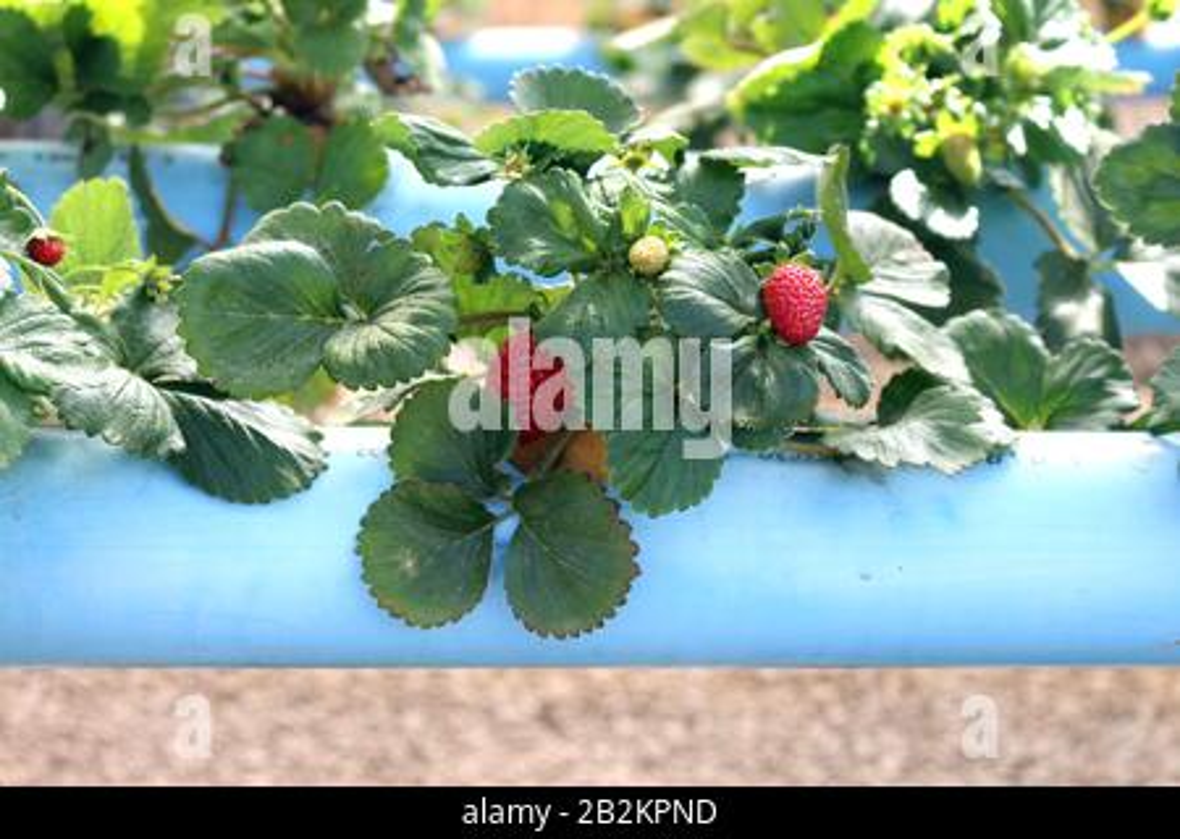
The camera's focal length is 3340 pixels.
What is the longest dimension of the red ripe strawberry seen at [525, 386] in metres? Leave out the unit. -> 0.04
Judging true size rather than image size, which is larger, the green strawberry leaf seen at [315, 305] or the strawberry plant seen at [614, 289]? -> strawberry plant
Could you tell me the width of the red ripe strawberry seen at [525, 386] in metres? Leave out the unit. -> 0.03
